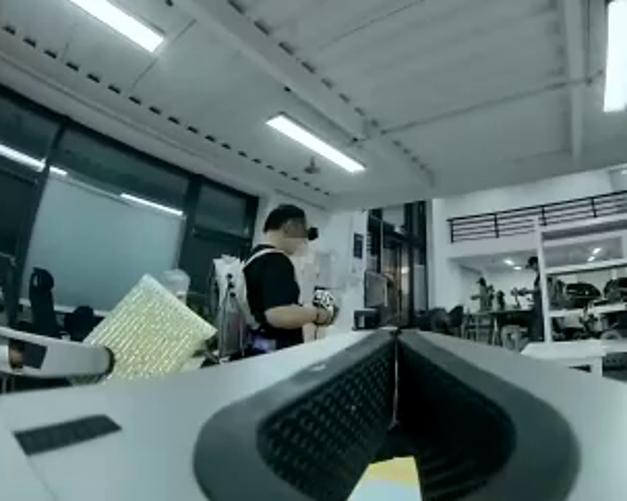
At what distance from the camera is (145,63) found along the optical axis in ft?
8.08

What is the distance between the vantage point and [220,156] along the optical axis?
4.03m

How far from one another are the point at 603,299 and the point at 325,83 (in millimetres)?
3318

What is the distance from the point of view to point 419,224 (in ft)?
18.21

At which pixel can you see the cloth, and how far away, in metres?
(154, 328), 0.307 metres

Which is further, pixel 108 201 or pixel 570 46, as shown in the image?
pixel 108 201

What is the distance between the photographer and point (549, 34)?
141.9 centimetres

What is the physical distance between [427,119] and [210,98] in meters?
2.22

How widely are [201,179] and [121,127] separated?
4.214ft

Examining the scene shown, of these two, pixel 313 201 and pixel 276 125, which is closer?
pixel 276 125

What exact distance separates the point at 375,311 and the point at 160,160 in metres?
4.09

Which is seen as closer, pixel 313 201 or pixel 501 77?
pixel 501 77

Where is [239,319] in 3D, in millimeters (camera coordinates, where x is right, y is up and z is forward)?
(-335, -312, 1464)

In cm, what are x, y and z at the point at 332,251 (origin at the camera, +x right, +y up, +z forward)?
(29.1, -2.1, 509.6)

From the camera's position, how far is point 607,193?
4532 mm

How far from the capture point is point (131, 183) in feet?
12.62

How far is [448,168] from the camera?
12.632ft

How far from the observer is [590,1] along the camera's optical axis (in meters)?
1.04
